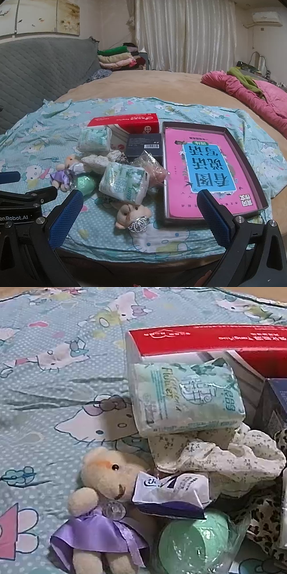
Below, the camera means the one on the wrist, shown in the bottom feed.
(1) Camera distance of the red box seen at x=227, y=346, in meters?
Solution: 0.257 meters, roughly.
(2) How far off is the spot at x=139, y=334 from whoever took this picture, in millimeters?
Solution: Roughly 275 millimeters from the viewpoint.
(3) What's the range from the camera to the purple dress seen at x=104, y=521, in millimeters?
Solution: It's about 196 millimeters away.
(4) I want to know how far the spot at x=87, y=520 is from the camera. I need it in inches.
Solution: 7.8 inches, roughly.
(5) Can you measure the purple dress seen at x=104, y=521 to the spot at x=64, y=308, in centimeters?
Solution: roughly 43.8 centimeters
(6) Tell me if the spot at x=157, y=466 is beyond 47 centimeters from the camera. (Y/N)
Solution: N.
